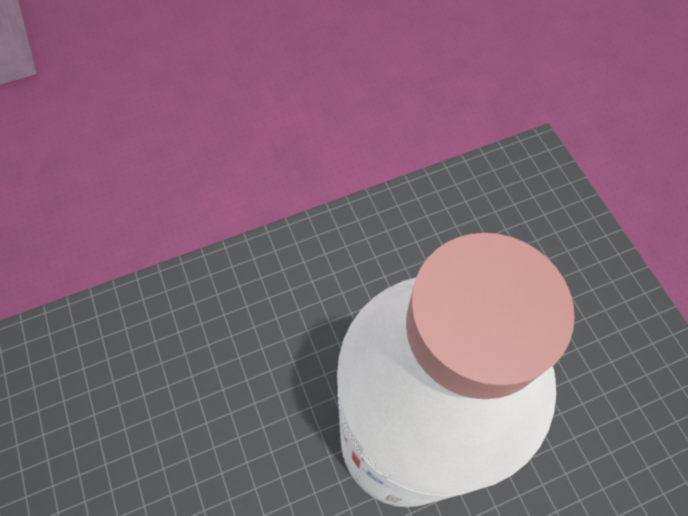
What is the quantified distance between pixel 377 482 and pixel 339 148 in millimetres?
964

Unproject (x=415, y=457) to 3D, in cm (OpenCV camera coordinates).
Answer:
(1.7, 4.8, 14.1)

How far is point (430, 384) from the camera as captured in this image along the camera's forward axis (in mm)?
124

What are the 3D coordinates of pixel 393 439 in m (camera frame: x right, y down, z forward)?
(0.012, 0.044, 0.141)

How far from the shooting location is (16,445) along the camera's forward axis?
276mm

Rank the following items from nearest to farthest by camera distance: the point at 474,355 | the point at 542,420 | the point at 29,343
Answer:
the point at 474,355, the point at 542,420, the point at 29,343

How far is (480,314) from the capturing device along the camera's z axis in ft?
0.35

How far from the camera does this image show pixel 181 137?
1.13 m

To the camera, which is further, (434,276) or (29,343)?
(29,343)

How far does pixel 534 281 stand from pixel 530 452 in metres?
0.06

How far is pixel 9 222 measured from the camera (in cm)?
105.2

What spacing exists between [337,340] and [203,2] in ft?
3.91

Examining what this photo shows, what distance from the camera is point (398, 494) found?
194mm

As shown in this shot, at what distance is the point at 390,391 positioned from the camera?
5.34 inches

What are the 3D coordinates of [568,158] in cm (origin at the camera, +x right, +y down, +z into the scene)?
(13.2, -5.8, 34.2)

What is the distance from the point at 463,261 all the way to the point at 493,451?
0.172ft

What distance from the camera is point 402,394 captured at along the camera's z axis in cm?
13.2

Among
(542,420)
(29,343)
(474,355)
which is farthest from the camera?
(29,343)

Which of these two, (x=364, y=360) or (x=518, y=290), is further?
(x=364, y=360)

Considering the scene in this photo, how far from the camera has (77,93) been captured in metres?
1.17

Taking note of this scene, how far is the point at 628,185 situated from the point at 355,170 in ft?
1.66

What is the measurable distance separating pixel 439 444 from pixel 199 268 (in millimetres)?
208
